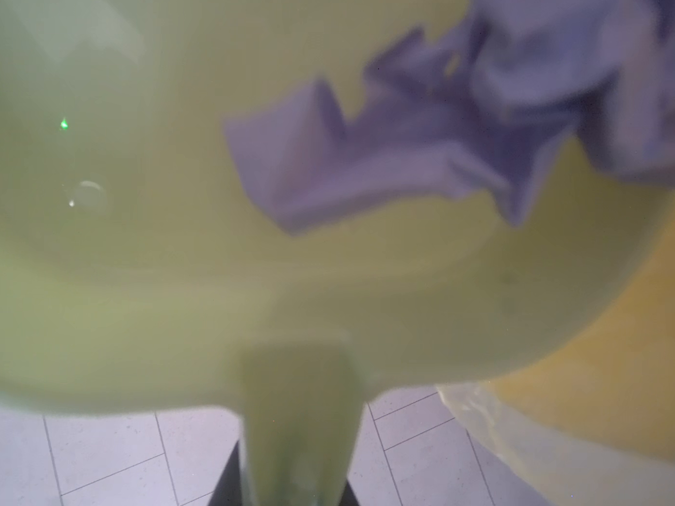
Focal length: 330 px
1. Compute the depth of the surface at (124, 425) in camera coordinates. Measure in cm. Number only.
33.8
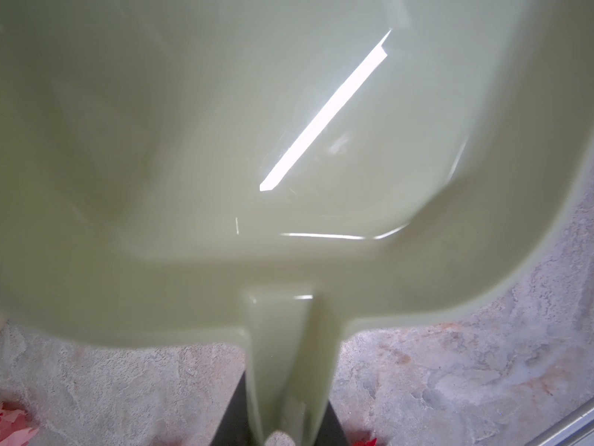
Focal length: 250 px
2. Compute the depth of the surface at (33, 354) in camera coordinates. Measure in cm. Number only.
21.6
